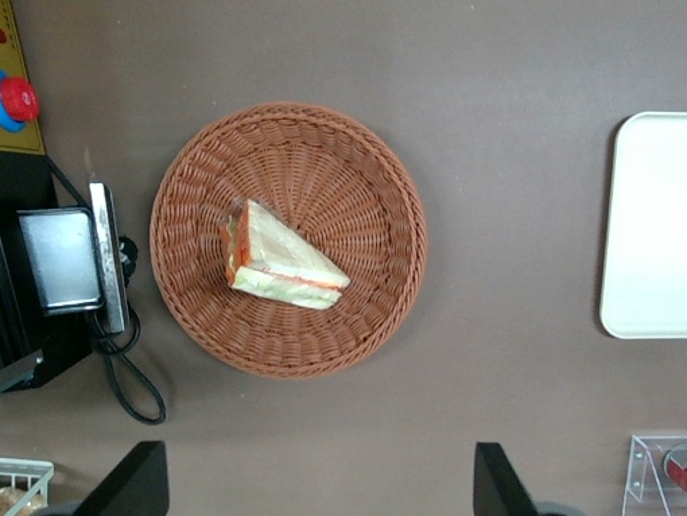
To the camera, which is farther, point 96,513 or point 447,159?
point 447,159

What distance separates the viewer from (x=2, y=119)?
1.675ft

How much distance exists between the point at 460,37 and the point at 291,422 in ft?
1.612

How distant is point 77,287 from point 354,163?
324 millimetres

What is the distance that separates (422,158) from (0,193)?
1.392ft

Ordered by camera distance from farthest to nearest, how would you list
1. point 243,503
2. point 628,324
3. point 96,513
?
1. point 243,503
2. point 628,324
3. point 96,513

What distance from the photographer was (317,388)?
25.15 inches

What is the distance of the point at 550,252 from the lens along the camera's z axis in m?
0.610

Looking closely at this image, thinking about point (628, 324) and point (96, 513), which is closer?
point (96, 513)

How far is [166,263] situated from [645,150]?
55.2cm

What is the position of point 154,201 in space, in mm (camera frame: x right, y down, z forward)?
(-215, -64, 607)

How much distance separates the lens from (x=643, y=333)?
0.618 meters

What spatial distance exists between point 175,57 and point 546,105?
41.3 cm

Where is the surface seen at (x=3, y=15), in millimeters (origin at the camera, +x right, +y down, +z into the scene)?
(-339, -241, 546)

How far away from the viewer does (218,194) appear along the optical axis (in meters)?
0.591

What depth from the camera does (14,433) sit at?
25.58 inches

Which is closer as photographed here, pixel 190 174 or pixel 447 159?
pixel 190 174

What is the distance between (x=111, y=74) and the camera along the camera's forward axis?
1.924 feet

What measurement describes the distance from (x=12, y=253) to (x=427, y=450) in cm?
51.0

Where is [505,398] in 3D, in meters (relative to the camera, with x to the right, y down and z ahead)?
(0.203, 0.175, 0.638)

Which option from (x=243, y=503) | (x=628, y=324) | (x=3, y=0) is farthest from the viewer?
(x=243, y=503)

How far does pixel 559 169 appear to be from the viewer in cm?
59.6

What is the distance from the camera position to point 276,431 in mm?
648
